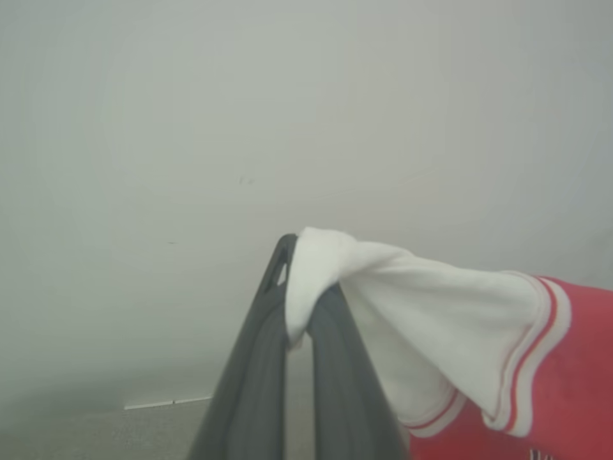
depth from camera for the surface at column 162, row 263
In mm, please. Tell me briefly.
468 mm from the camera.
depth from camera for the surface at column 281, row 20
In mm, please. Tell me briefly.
350 mm from the camera.
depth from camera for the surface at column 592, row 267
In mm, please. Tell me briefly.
598 mm from the camera.
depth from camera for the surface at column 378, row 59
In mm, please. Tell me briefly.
382 mm from the camera.
